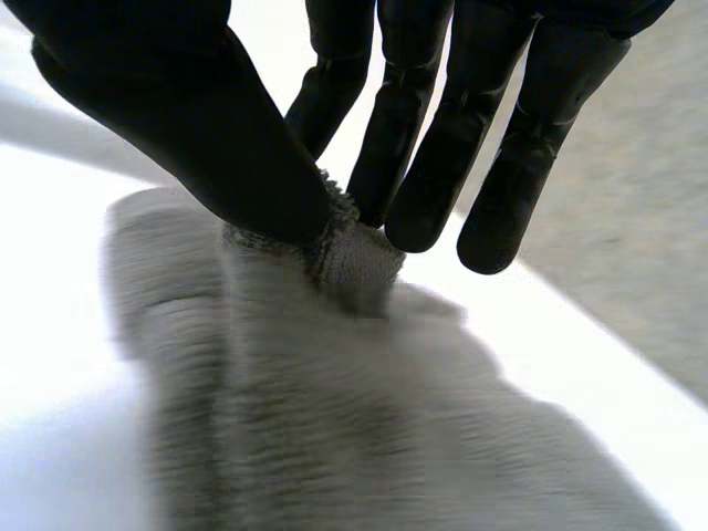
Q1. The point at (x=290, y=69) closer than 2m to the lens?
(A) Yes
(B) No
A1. A

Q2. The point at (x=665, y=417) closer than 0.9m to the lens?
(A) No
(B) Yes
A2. B

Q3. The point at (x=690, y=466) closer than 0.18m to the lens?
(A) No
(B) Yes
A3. A

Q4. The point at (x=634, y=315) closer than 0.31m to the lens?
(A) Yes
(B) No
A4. B

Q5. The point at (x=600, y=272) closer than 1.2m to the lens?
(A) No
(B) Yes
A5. B

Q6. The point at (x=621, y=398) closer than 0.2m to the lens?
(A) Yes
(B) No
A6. B

